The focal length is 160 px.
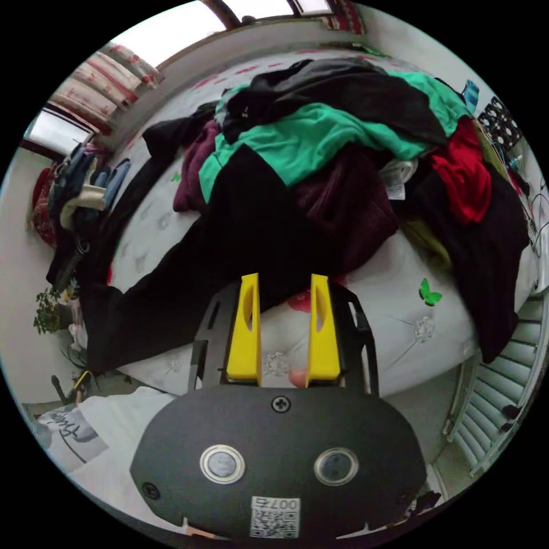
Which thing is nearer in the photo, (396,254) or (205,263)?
(396,254)

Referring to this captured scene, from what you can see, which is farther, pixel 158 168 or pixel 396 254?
pixel 158 168

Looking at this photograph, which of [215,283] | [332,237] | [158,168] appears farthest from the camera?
[158,168]

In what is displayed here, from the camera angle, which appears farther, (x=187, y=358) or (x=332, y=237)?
(x=187, y=358)

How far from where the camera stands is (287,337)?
0.714 ft

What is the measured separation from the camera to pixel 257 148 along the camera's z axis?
0.19 meters

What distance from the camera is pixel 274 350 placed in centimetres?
21.9

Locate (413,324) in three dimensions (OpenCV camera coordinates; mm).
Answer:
(191, 62, 170)

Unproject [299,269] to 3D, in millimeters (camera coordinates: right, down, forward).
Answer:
(31, -13, 207)

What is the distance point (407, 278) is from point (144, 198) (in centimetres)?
69.2

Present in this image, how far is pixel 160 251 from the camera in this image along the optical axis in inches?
12.16

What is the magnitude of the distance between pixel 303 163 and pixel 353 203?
0.08 meters

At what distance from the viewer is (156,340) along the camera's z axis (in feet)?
0.93

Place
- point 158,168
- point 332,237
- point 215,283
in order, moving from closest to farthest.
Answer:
point 332,237 < point 215,283 < point 158,168

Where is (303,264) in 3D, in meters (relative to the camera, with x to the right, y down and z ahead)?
(0.036, -0.020, 0.204)

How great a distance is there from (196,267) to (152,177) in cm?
41.8

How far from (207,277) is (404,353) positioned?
322 mm

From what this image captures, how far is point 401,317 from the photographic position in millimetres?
178

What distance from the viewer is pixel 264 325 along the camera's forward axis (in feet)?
0.75

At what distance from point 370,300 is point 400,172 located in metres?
0.19

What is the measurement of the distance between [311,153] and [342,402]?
0.809ft

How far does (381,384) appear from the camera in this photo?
0.562ft

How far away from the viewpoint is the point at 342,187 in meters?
0.17
